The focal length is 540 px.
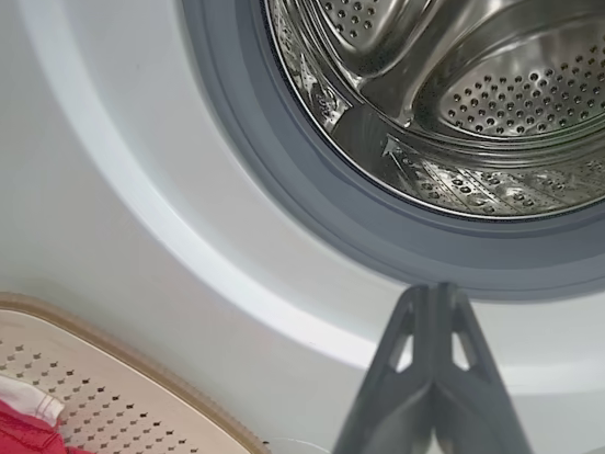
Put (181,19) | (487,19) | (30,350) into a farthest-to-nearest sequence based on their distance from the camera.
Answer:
(487,19) > (30,350) > (181,19)

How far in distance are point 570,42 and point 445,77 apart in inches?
6.14

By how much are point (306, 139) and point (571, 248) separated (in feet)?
0.652

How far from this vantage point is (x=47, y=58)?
340mm

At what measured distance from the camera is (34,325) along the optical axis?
41.9cm

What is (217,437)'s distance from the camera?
1.468ft

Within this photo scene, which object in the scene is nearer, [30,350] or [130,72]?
[130,72]

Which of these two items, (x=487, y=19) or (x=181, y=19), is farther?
(x=487, y=19)

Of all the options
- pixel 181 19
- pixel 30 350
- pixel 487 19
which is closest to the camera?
pixel 181 19

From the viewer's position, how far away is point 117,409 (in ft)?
1.514

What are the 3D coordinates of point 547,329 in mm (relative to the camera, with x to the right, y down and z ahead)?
(172, 73, 354)

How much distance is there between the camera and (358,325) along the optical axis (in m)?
0.406

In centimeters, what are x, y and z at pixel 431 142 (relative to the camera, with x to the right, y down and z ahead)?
(16.8, -11.4, 70.6)

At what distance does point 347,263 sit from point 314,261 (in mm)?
24

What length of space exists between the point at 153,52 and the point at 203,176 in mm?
78

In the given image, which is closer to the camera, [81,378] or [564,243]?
[564,243]

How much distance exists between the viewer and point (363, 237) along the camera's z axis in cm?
36.0

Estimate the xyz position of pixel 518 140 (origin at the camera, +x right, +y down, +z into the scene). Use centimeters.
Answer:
(28.0, -11.6, 67.5)

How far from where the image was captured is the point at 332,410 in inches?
17.61

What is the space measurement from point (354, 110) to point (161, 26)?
0.376 meters

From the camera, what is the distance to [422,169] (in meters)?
0.671

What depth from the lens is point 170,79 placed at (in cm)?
34.2

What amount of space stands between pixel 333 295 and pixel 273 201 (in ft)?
0.273
